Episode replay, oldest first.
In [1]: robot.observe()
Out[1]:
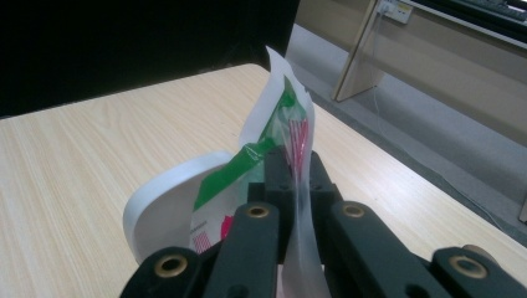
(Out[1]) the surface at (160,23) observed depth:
81.9cm.
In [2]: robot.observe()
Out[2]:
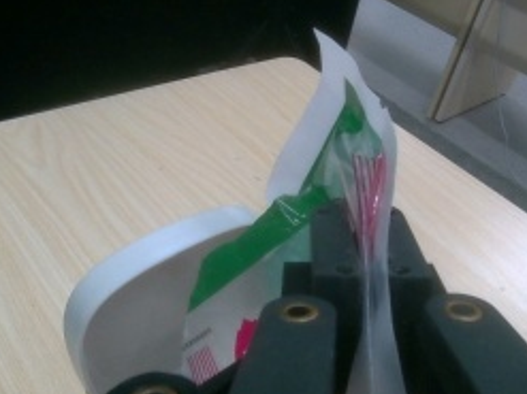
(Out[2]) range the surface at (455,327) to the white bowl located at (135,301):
9.4cm.
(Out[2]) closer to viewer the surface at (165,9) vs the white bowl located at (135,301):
The white bowl located at (135,301).
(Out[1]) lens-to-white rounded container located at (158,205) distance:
12.7cm.
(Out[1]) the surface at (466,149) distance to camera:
177.7cm.
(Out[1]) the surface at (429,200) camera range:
41.1cm.
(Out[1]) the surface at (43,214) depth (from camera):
28.5cm.
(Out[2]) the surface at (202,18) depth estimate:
96.6cm.
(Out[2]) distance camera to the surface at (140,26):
88.0cm.
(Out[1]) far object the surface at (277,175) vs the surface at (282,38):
The surface at (282,38).
